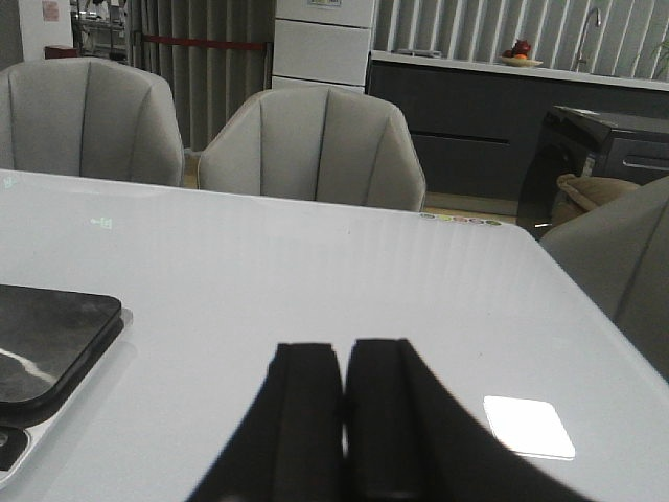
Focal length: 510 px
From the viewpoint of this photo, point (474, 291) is 63.2 cm away.
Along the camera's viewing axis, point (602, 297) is 78.2 cm out.
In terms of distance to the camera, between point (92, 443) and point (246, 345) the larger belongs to point (246, 345).
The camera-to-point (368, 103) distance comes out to 115.9 cm.
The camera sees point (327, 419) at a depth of 9.6 cm.
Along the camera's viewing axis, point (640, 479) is 37.2 cm out.
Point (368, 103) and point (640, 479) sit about 93.1 cm from each other.
